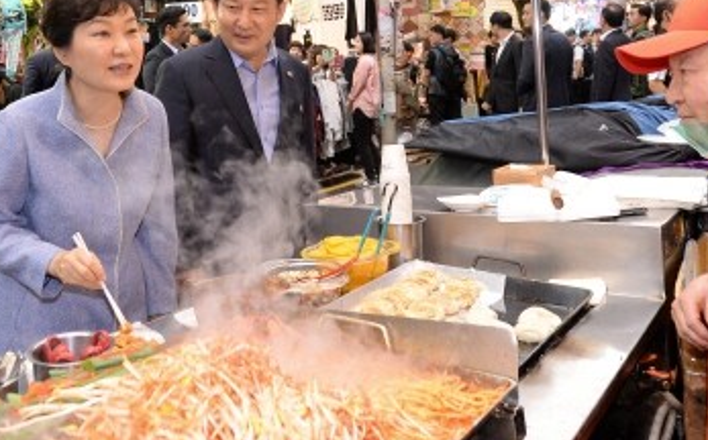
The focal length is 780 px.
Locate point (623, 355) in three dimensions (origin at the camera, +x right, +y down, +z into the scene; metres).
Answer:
(0.78, 0.40, 2.39)

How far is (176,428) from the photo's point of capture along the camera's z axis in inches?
56.3

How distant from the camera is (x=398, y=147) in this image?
3075mm

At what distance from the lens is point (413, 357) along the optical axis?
199 centimetres

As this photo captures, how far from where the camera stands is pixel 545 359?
92.8 inches

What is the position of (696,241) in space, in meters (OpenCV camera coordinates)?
(1.36, 0.08, 3.28)

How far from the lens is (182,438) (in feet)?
4.60

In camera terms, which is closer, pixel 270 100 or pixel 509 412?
pixel 509 412

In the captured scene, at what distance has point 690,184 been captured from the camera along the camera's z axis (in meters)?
3.73

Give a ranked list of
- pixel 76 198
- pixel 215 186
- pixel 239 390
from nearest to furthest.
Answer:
1. pixel 239 390
2. pixel 76 198
3. pixel 215 186

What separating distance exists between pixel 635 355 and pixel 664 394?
0.47m

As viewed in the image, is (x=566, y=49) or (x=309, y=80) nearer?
(x=309, y=80)

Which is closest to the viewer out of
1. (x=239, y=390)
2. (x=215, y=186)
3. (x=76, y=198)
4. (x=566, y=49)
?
(x=239, y=390)

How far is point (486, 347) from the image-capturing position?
1884mm

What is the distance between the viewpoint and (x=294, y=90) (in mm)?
3606

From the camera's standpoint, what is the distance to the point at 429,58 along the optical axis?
46.8ft

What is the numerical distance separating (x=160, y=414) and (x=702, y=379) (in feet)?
6.36

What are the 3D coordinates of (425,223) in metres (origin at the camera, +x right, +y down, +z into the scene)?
(0.30, 0.01, 3.37)

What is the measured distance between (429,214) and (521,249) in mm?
405

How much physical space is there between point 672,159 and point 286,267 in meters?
2.99

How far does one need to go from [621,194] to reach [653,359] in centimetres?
79

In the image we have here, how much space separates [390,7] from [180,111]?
30.6 feet

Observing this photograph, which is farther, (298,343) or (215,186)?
(215,186)
